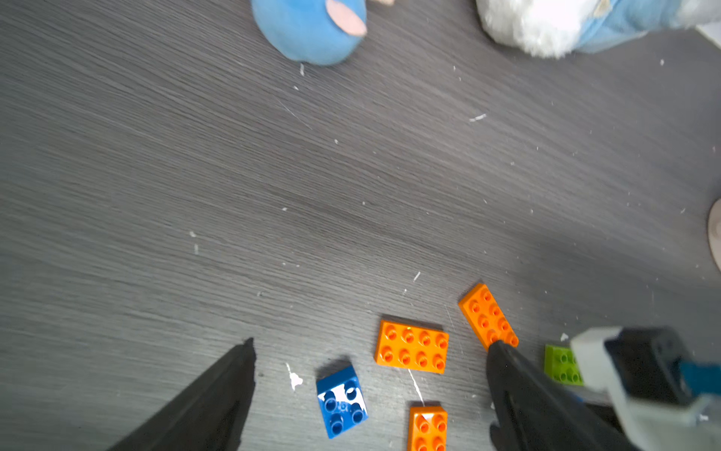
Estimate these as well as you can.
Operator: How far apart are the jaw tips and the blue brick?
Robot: Distance from the claw tips to the blue brick is estimated at 12.2 cm.
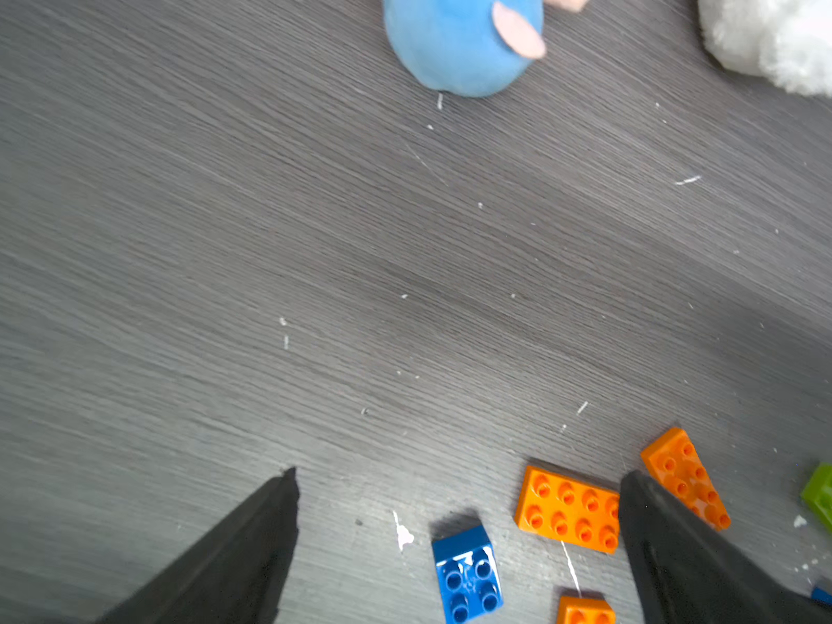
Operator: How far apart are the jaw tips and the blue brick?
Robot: Distance from the claw tips to the blue brick is estimated at 11.9 cm.
